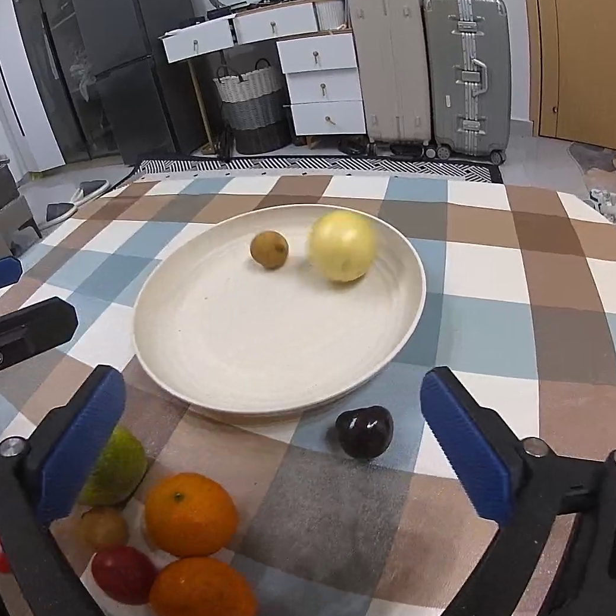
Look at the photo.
If depth is the z coordinate along the optical axis, pointing away from the lens, is the depth of the small brown fruit at pixel (268, 248) lower than that of the green-yellow fruit at pixel (116, 464)?
A: no
B: yes
Answer: A
Reading the picture like a line of English text, which of the green-yellow fruit at pixel (116, 464) or the yellow round fruit at pixel (343, 246) would you reach last?
A: the yellow round fruit
B: the green-yellow fruit
Answer: A
When handing tools across in bottom-to-top image order, which of the small brown fruit at pixel (268, 248) or the dark plum passes over first?
A: the small brown fruit
B: the dark plum
Answer: B
If the dark plum slid into the small brown fruit at pixel (268, 248), which way would the small brown fruit at pixel (268, 248) get knocked from the camera's view, left or right?
A: left
B: right
Answer: A
Which side of the dark plum, left or right from the camera's view, is nearer to the small brown fruit at pixel (268, 248) for a hand to reach in?
A: left
B: right
Answer: A
